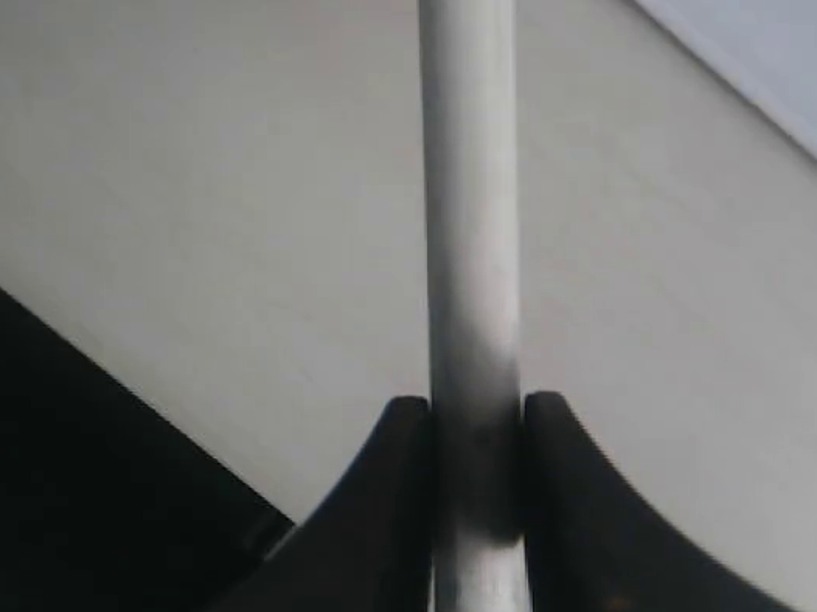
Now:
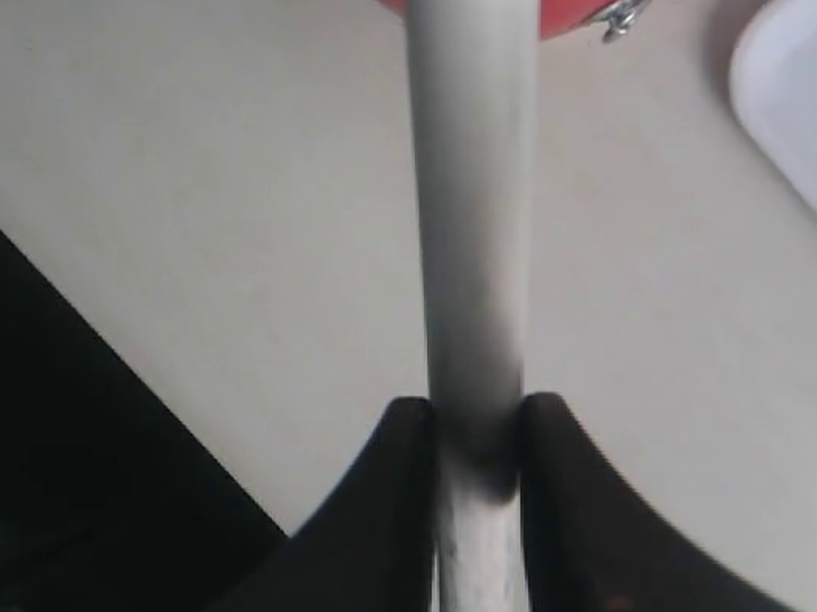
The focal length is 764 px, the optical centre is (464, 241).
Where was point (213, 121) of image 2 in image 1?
[97, 49]
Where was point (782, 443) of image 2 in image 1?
[698, 282]
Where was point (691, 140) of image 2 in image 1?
[569, 2]
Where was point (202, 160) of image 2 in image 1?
[91, 91]
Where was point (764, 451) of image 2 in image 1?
[684, 293]
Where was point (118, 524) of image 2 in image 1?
[45, 492]
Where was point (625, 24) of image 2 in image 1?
out of view
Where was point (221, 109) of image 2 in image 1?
[104, 36]
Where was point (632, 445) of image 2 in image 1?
[559, 310]
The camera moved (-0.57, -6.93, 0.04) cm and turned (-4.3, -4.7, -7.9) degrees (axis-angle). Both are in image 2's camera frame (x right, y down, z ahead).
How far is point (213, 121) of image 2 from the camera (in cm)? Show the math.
Same point in image 1: (97, 49)
Lens distortion: small
With the camera's turn undone = (97, 49) rotated by (4.3, 4.7, 7.9) degrees = (197, -50)
Parallax in y = -50 - 121 = -171 px
Pixels from centre = -50 - 241 = -291 px
Depth = (focal length * move down - pixels from centre * move ahead) / parallax = (764 * (-6.93) - (-291) * 0.04) / (-171) = (-5294.52 - (-11.64)) / (-171) = -5282.88 / (-171) = 30.9 cm
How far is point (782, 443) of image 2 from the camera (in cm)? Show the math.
Same point in image 1: (698, 282)
Lens distortion: small
With the camera's turn undone = (698, 282) rotated by (4.3, 4.7, 7.9) degrees = (763, 262)
Parallax in y = 262 - 443 = -181 px
Pixels from centre = 262 - 241 = 21 px
Depth = (focal length * move down - pixels from centre * move ahead) / parallax = (764 * (-6.93) - 21 * 0.04) / (-181) = (-5294.52 - 0.84) / (-181) = -5295.36 / (-181) = 29.3 cm
